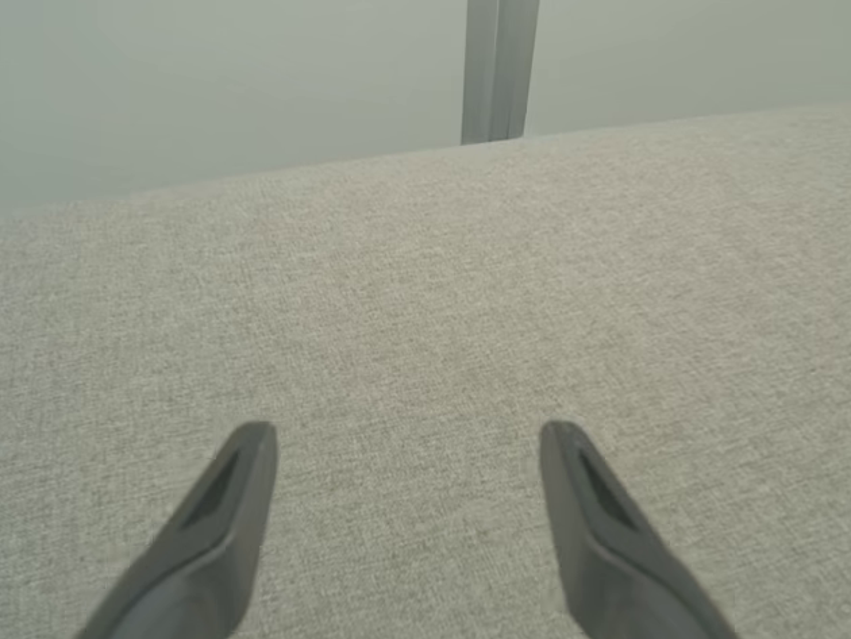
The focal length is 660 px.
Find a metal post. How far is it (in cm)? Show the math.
Position in the image: (501, 34)
Endpoints: (466, 39), (534, 44)
Apparent span = √((534 − 466)² + (44 − 39)²) = 68 px
Physical span ≈ 6.9 cm
Distance = focal length × physical span / apparent span = 660 × 6.9 / 68 = 67.0 cm
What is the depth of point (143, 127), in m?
0.58
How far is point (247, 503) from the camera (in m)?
0.09
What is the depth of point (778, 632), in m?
0.15
